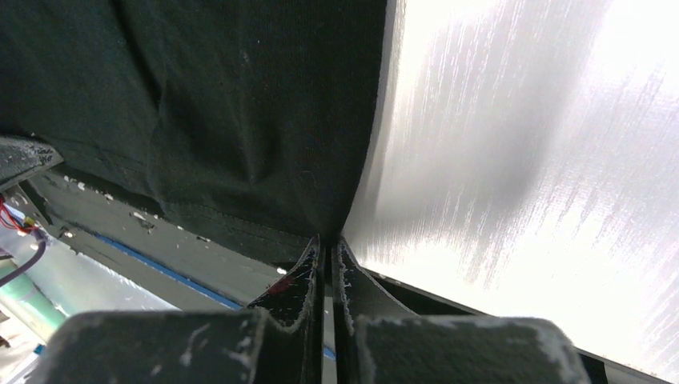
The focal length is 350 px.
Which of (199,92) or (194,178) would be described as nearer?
(199,92)

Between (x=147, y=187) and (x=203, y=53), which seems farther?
(x=147, y=187)

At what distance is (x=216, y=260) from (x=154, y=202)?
2.11 inches

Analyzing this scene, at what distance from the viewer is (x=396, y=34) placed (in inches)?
3.42

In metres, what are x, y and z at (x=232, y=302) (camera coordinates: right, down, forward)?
(-0.075, 0.076, 0.242)

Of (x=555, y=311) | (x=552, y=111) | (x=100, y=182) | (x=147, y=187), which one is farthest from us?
(x=100, y=182)

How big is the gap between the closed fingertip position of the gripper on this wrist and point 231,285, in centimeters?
11.2

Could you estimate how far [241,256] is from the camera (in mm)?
197

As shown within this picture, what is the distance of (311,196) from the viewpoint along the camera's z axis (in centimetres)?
13.2

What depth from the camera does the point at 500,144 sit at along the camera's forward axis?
0.298 feet

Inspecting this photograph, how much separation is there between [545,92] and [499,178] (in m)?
0.026

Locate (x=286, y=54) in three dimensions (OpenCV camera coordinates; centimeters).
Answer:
(-1.6, -4.2, 10.4)

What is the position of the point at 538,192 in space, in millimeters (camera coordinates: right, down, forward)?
(54, -1, 94)

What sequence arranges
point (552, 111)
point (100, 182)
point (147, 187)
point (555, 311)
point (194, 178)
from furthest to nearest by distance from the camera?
1. point (100, 182)
2. point (147, 187)
3. point (194, 178)
4. point (555, 311)
5. point (552, 111)

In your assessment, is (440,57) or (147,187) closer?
(440,57)

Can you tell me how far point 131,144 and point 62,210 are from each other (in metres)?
0.198

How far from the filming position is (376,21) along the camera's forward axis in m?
0.087

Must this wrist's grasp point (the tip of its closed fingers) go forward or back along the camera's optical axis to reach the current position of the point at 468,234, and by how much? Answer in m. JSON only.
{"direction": "back", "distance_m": 0.035}

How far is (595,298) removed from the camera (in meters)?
0.105

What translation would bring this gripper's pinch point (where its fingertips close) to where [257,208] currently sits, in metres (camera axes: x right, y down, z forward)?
(-0.033, -0.014, 0.008)

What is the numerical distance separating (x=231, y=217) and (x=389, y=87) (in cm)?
11.1

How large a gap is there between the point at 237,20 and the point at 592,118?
0.331ft

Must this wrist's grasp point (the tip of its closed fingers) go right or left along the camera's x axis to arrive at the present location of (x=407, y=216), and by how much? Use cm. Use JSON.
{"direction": "right", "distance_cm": 2.8}

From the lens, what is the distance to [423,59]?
0.287 ft

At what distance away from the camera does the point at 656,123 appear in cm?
7.2

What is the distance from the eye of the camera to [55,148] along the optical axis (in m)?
0.224

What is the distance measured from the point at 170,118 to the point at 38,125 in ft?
0.443
